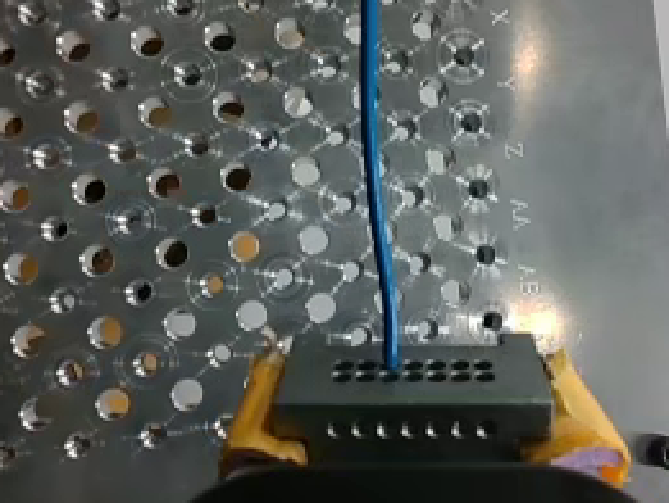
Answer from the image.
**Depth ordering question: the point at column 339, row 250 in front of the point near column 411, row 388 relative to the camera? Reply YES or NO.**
NO

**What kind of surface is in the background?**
It is a shiny metal plate with many round holes in it.

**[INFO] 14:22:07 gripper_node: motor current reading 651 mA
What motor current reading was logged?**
651 mA

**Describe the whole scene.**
A dark grey block with rows of small holes is held between two yellowish-orange gripper fingers at the bottom of the view. A blue cable runs down from the top edge to the block. Behind them is a shiny metal plate full of round holes, with letters marked along its right side.

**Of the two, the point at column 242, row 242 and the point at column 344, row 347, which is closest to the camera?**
The point at column 344, row 347

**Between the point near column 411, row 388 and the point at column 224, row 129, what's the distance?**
5.2 inches

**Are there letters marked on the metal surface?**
Yes, there are.

